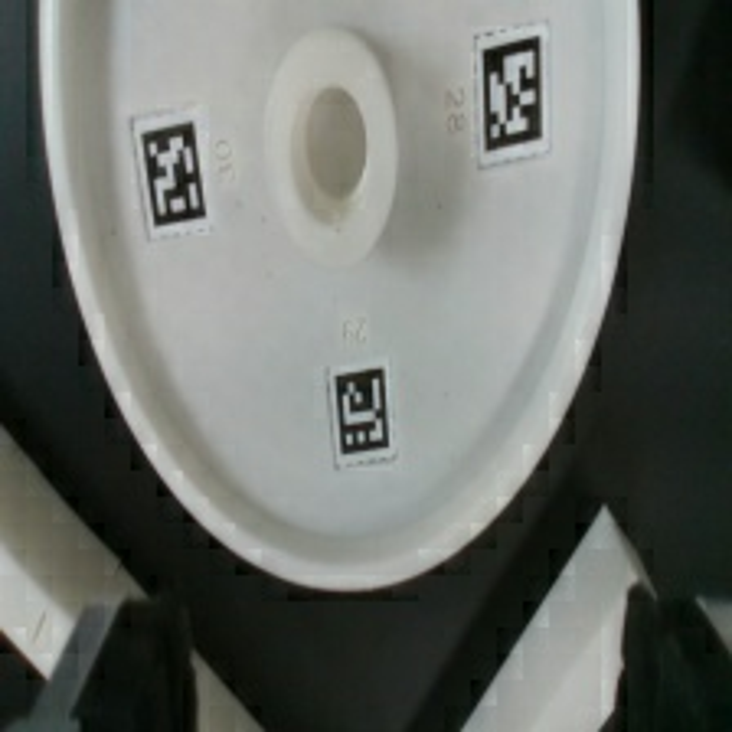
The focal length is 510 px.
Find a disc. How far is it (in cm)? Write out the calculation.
Location: (328, 351)
Edge pixels: (80, 295), (606, 295)
Size in the image = 606 - 80 = 526 px
Actual size: about 19.5 cm
Depth = focal length * actual size / size in the image = 510 * 19.5 / 526 = 18.9 cm
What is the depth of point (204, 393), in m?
0.213
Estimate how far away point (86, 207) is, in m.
0.191
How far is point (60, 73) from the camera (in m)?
0.180
